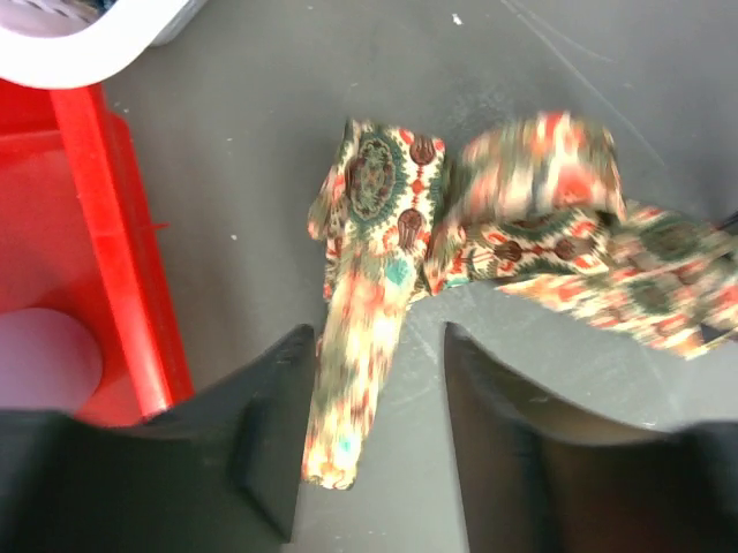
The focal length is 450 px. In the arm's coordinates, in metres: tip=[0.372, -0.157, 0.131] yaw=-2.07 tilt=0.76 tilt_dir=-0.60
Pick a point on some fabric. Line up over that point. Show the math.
Fabric: pixel (373, 212)
Where the gripper would land: (368, 307)
Offset right in the picture ≈ 0.003 m
Offset up in the picture ≈ 0.041 m
Picture right, in the arm's axes = (cos(yaw), sin(yaw)) = (cos(-2.07), sin(-2.07)) = (-0.479, -0.878)
Picture up, in the arm's axes = (-sin(yaw), cos(yaw)) = (0.878, -0.479)
Move = offset right · picture right + offset up · picture up = 0.003 · (-0.479, -0.878) + 0.041 · (0.878, -0.479) = (0.035, -0.022) m
New position = tip + move = (0.372, -0.157) + (0.035, -0.022) = (0.407, -0.179) m
Length of the move = √(0.035² + (-0.022)²) = 0.041 m
Lined up already (within 0.02 m)? 0.041 ≥ 0.02, so no
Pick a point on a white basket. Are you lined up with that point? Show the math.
White basket: pixel (58, 45)
Where the gripper would land: (368, 307)
Offset right in the picture ≈ -0.094 m
Offset up in the picture ≈ 0.090 m
Picture right, in the arm's axes = (cos(yaw), sin(yaw)) = (cos(-2.07), sin(-2.07)) = (-0.479, -0.878)
Picture up, in the arm's axes = (-sin(yaw), cos(yaw)) = (0.878, -0.479)
Move = offset right · picture right + offset up · picture up = -0.094 · (-0.479, -0.878) + 0.090 · (0.878, -0.479) = (0.124, 0.039) m
New position = tip + move = (0.372, -0.157) + (0.124, 0.039) = (0.496, -0.118) m
Length of the move = √(0.124² + 0.039²) = 0.130 m
Lined up (within 0.02 m)? 0.130 ≥ 0.02, so no
